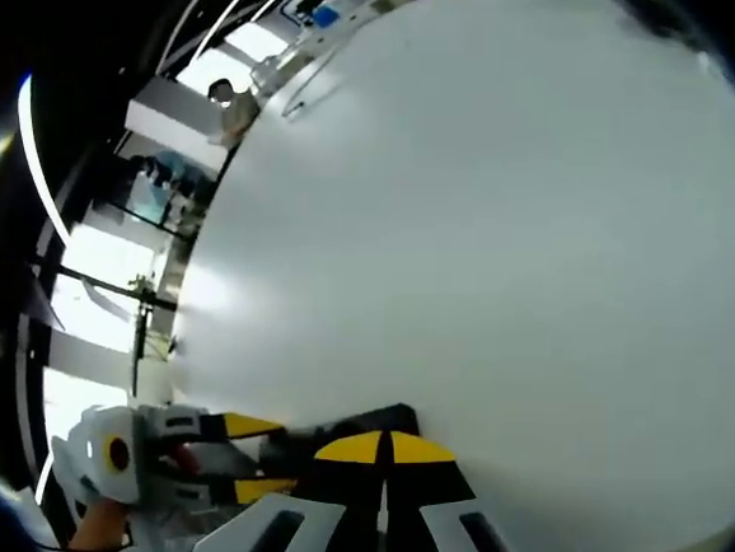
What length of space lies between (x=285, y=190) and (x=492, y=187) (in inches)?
11.01

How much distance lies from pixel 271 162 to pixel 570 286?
0.496 metres

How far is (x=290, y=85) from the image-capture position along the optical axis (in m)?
0.795

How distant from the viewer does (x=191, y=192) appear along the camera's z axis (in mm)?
2106

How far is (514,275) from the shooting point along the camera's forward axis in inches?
4.79

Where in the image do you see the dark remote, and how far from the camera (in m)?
(342,427), 0.138 m

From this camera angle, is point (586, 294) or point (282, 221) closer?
point (586, 294)

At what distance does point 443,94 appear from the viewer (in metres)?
0.210

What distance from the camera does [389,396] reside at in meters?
0.143

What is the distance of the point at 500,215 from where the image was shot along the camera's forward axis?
0.451ft

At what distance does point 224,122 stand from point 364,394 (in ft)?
8.442

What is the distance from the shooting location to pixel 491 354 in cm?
11.6

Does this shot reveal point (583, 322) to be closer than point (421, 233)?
Yes

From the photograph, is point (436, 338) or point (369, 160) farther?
point (369, 160)

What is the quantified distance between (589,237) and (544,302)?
0.141 ft

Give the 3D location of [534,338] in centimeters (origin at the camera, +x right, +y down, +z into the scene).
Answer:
(7.7, 2.8, 10.5)

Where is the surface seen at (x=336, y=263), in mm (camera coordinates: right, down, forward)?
(-25, -10, 214)

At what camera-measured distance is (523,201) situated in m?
0.131
